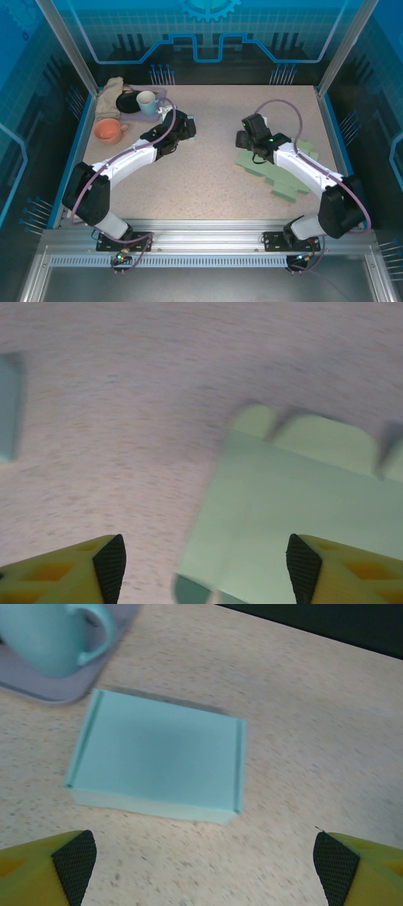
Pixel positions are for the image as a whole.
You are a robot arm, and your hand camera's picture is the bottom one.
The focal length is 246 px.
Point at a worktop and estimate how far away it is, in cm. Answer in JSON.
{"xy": [314, 698], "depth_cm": 35.9}
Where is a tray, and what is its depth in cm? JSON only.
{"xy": [60, 689], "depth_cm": 27.1}
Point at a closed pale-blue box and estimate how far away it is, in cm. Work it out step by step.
Pixel: (157, 758)
Opposite edges: (76, 744), (244, 772)
Size in pixels = sqrt((244 - 76)^2 + (772 - 744)^2) = 170 px
True size ≈ 15.5 cm
Depth = focal length * true size / size in pixels = 246 * 15.5 / 170 = 22.4 cm
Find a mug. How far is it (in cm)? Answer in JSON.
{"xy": [54, 634], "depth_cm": 22.0}
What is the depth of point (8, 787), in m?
0.226
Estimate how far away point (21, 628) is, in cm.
20.5
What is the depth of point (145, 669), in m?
0.313
